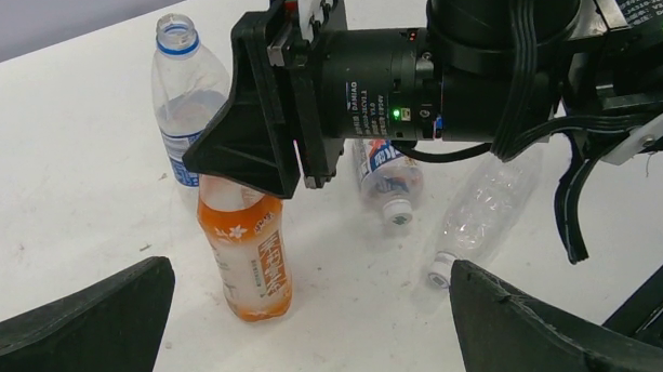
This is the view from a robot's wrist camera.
If the image is rotated 180 degrees, which side of the orange bottle at (x=238, y=213) does the plain bottle at (x=489, y=202) end up on: right or left? Answer: left
If you slide a card upward over the picture from the bottom, which of the white cap at (x=438, y=276) or the plain bottle at (x=489, y=202) disappears later? Answer: the plain bottle
If the gripper swept sideways toward the white cap at (x=438, y=276), which of its sides, left or right, would the gripper reach first, as seen from the camera? Answer: left
If a radar at the camera scanned the scene, which of the white cap at (x=438, y=276) or the orange bottle at (x=238, y=213) would give the shorter echo delay? Answer: the orange bottle
If the robot's rightward approach in the camera view was meant to end in line with the white cap at (x=438, y=276), which error did it make, stopped short or overshot? Answer: stopped short
Which way should I slide the picture under the crop box to centre the plain bottle at (x=489, y=202), left or right? Answer: left
